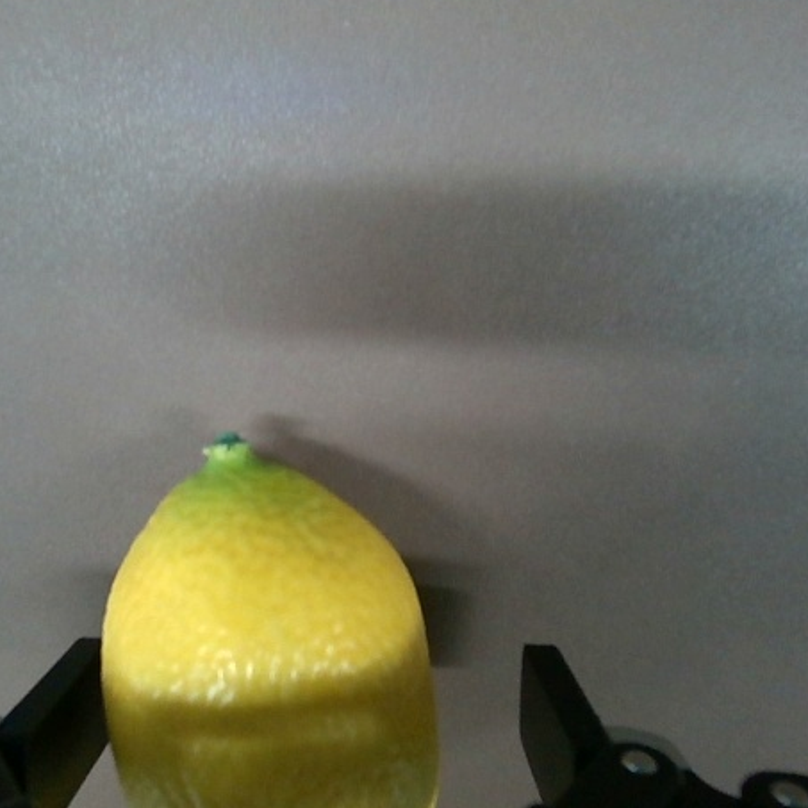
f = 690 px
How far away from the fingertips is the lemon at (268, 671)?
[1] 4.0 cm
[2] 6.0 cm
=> [2] 6.0 cm
